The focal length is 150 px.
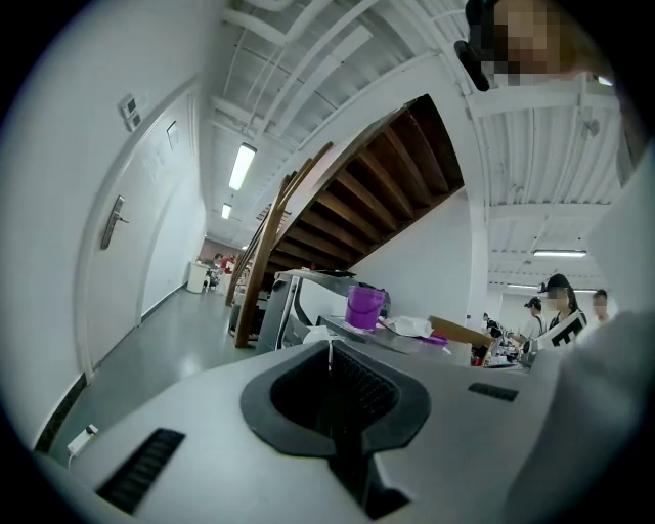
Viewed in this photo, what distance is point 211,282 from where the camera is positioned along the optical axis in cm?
398.5

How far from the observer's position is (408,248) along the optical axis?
184.4 centimetres

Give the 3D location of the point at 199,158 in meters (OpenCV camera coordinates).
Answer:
(-1.775, -1.471, 1.506)

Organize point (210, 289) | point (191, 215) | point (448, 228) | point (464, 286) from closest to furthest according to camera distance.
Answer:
1. point (464, 286)
2. point (448, 228)
3. point (191, 215)
4. point (210, 289)

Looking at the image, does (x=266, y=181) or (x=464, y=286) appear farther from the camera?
(x=266, y=181)

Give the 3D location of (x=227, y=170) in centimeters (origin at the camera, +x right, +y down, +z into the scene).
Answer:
(-188.6, -177.8, 235.0)

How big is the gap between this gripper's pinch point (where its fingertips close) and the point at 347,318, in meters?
0.570

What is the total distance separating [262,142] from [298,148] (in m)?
0.680

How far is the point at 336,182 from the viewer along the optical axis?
53.05 inches

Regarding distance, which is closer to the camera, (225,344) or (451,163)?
(451,163)

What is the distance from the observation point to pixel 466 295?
1268 millimetres

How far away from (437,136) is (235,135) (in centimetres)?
245.5

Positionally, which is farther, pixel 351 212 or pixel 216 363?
pixel 351 212

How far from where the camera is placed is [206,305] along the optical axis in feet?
8.735

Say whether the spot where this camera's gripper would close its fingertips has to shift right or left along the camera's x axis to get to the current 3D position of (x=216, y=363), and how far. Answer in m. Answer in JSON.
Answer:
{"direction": "left", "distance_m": 1.070}

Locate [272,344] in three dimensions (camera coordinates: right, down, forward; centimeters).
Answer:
(-40.6, 59.2, 103.2)

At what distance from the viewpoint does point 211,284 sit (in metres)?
3.989

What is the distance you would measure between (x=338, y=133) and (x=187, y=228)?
3.083m

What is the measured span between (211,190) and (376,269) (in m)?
4.089

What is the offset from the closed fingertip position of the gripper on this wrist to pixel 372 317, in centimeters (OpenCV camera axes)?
(17.4, 16.7, 49.5)

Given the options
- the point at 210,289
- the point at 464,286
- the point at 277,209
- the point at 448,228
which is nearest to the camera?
the point at 464,286

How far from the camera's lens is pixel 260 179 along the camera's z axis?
2.518 meters

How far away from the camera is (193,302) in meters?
2.527

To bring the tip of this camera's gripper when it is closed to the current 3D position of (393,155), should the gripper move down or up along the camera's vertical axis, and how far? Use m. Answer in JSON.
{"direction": "up", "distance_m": 1.058}

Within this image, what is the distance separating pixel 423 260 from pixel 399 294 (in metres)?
0.499

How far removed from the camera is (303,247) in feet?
6.969

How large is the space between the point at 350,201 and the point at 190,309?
3.082 m
